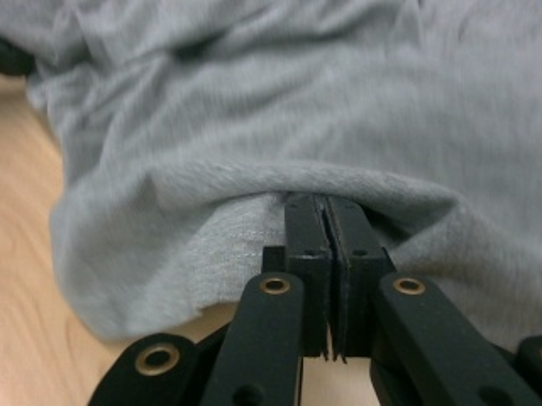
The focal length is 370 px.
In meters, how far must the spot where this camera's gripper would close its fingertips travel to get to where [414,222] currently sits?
0.04

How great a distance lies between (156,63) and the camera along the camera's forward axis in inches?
8.22

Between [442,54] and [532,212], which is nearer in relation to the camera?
[532,212]

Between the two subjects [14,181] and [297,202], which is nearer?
[297,202]

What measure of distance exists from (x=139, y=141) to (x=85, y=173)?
3.1cm

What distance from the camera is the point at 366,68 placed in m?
0.21

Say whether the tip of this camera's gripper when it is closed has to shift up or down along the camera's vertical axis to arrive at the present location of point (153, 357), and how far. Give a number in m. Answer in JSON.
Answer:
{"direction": "down", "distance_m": 0.018}

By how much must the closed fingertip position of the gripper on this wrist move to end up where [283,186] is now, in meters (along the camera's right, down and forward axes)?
(-0.009, -0.012, 0.011)

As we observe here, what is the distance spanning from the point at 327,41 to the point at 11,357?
0.24 metres

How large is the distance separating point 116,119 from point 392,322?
0.18 metres

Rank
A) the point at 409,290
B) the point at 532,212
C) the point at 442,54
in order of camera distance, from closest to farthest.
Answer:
1. the point at 409,290
2. the point at 532,212
3. the point at 442,54

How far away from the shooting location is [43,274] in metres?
0.18

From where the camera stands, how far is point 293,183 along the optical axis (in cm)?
12.2

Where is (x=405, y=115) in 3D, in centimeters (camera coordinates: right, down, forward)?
(6.4, -4.1, 17.0)

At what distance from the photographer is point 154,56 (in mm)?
212

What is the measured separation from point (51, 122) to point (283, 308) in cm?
19.6

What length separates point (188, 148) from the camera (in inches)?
7.58

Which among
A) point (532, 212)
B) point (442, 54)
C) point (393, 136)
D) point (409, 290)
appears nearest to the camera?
point (409, 290)

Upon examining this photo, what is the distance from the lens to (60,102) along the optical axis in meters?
0.21

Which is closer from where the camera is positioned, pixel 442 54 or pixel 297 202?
pixel 297 202

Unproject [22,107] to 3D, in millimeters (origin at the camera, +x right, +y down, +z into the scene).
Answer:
(-163, -63, 247)

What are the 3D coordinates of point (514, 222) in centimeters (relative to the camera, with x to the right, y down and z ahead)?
(9.7, 0.8, 14.2)

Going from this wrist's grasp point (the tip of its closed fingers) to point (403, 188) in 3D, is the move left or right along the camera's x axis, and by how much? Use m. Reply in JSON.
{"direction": "right", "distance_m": 0.029}

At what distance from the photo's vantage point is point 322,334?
3.09 inches

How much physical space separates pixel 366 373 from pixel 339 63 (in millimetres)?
172

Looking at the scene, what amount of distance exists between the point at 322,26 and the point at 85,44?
0.14 meters

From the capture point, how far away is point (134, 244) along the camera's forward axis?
0.530 feet
